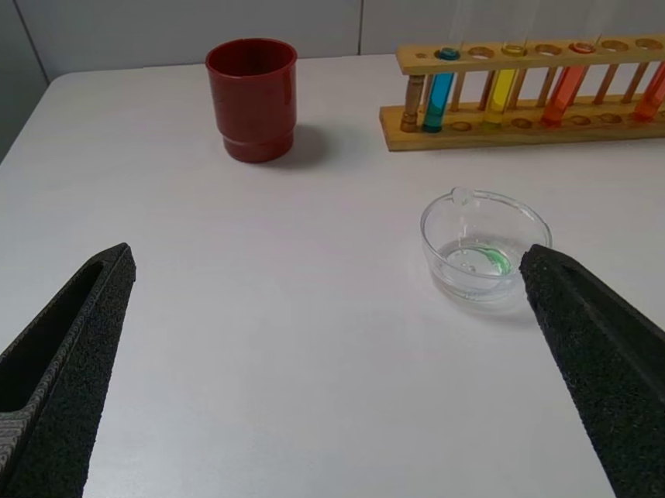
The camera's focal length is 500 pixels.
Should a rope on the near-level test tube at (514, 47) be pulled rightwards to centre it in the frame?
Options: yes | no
no
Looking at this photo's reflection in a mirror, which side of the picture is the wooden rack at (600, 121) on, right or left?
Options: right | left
left
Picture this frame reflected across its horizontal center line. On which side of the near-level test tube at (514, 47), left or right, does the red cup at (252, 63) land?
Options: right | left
left
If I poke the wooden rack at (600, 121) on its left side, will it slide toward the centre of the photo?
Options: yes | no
no
